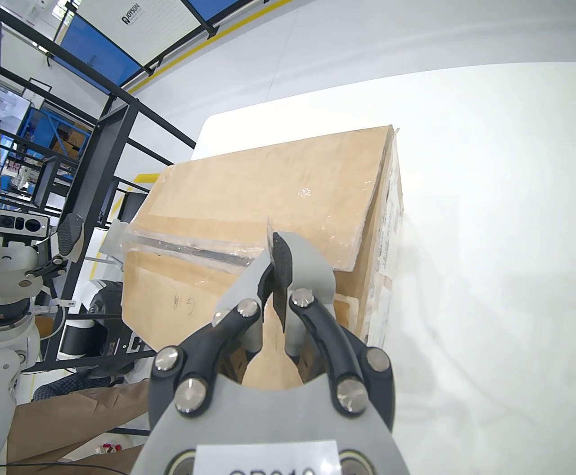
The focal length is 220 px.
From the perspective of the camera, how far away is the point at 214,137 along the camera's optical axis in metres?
0.581

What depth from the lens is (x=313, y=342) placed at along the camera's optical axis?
0.238ft

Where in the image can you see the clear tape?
(197,253)

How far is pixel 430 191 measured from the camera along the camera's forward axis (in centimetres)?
27.5

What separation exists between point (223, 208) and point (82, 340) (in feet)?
4.230

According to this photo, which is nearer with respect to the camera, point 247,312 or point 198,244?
point 247,312

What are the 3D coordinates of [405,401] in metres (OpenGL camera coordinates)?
(0.137, -0.185, -0.236)

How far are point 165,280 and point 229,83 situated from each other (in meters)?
2.050

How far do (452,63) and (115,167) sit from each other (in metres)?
1.404

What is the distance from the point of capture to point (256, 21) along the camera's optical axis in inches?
73.55

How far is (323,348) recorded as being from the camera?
68 millimetres

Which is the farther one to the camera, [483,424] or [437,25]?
[437,25]

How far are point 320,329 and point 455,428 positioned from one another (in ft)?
0.887

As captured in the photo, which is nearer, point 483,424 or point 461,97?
point 483,424

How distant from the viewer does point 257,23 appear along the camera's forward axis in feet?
6.081

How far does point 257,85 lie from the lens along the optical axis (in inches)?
61.76

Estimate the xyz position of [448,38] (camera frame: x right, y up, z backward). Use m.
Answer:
(0.804, 0.964, -0.938)

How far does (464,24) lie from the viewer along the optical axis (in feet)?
2.990
